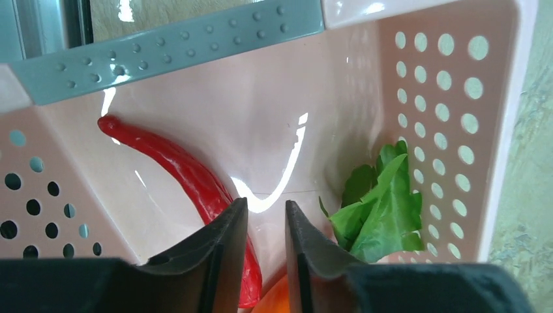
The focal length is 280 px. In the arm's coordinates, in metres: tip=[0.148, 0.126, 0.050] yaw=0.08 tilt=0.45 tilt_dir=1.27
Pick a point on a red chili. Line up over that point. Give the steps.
Red chili: pixel (206, 192)
Going straight down, the gripper lands at: (257, 167)
Gap right in the image ~ -0.033 m
Gap up in the image ~ -0.005 m
Image right, in the arm's axes = (cos(yaw), sin(yaw)) = (cos(0.08), sin(0.08)) = (0.997, 0.080)
Image up, in the arm's axes = (-sin(yaw), cos(yaw)) = (-0.080, 0.997)
Move = gap right * image right + gap up * image up = -0.033 * (0.997, 0.080) + (-0.005) * (-0.080, 0.997) = (-0.033, -0.008) m
New position = tip + move = (0.148, 0.126) + (-0.033, -0.008) = (0.115, 0.118) m
Distance to move = sqrt((-0.033)**2 + (-0.008)**2) = 0.034 m
Already lined up (within 0.02 m)? 0.034 >= 0.02, so no
